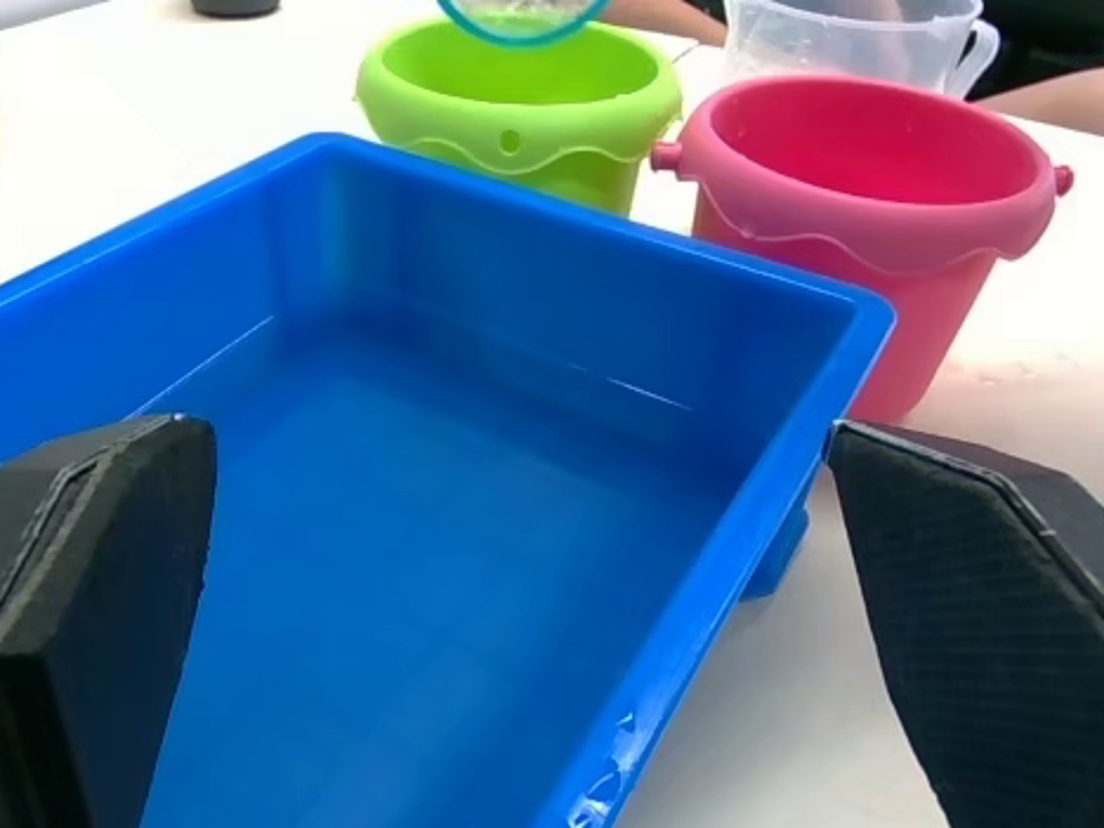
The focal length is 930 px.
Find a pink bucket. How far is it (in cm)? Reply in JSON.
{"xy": [807, 159], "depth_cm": 34.0}
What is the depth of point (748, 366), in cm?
26.3
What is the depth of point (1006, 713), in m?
0.069
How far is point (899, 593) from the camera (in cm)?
8.6
